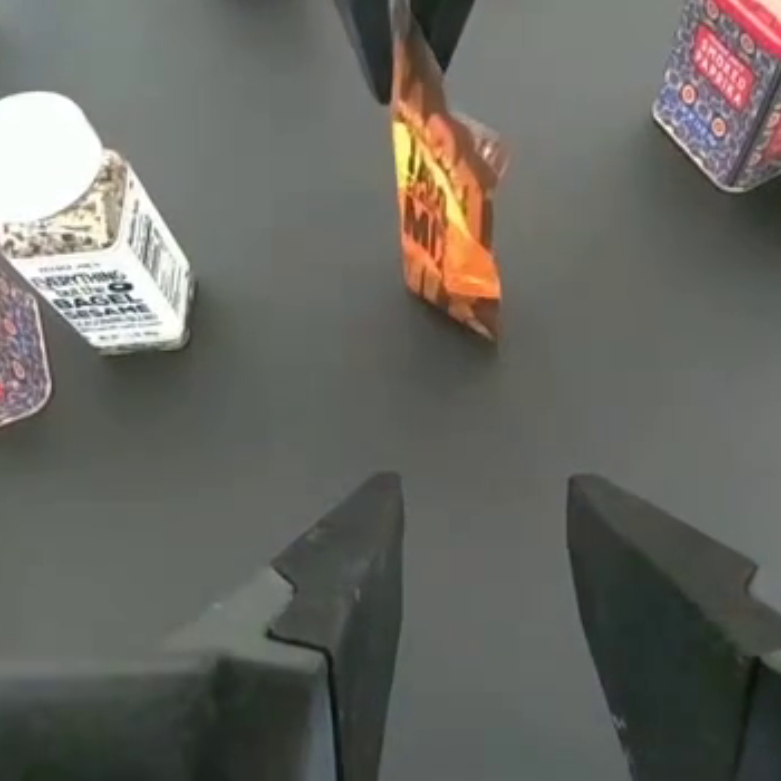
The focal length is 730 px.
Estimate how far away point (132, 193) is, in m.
0.265
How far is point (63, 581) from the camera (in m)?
0.274
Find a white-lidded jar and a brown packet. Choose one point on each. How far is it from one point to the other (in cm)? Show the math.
White-lidded jar: pixel (43, 179), depth ≈ 22.3 cm
Brown packet: pixel (449, 152), depth ≈ 22.5 cm
Offset across the image ≈ 12.6 cm
Depth offset = 22.5 - 22.3 = 0.2 cm
Straight-line distance = √(offset across the image² + depth offset²) = √(12.6² + 0.2²) = 12.6 cm
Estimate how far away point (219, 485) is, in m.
0.286
